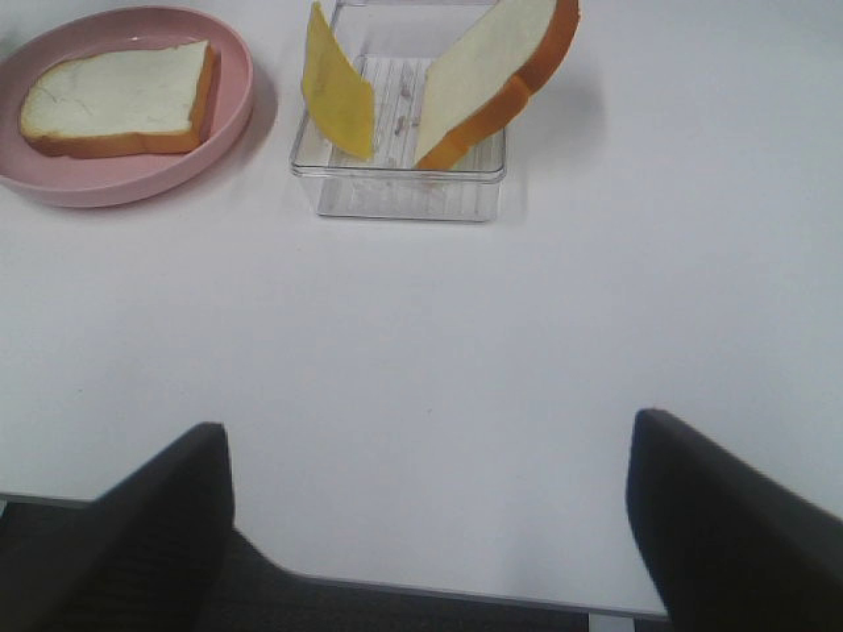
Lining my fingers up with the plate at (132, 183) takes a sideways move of 18.1 cm to the left.
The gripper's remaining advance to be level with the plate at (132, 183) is 32.9 cm.
